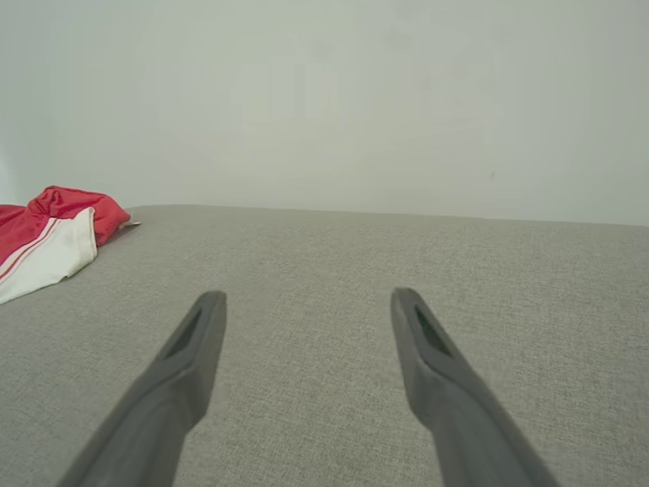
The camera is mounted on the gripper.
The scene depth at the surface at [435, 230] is 41 cm.
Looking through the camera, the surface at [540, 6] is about 47 cm away.
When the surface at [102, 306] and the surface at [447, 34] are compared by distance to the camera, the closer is the surface at [102, 306].
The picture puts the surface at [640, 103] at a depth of 46 cm.
